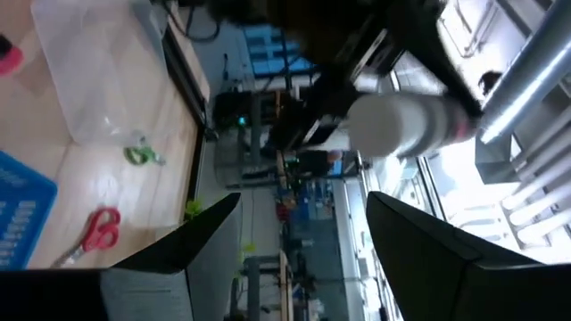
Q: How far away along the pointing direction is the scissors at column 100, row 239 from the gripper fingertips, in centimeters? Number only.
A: 22.8
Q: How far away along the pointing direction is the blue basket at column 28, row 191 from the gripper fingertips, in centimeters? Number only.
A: 13.5
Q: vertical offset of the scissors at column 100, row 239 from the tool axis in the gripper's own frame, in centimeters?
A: down: 18.3
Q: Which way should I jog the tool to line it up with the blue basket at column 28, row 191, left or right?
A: left
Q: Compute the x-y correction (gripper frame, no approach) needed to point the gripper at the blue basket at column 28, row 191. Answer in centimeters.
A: left: 24.0, then down: 6.3
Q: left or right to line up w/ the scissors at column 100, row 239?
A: left
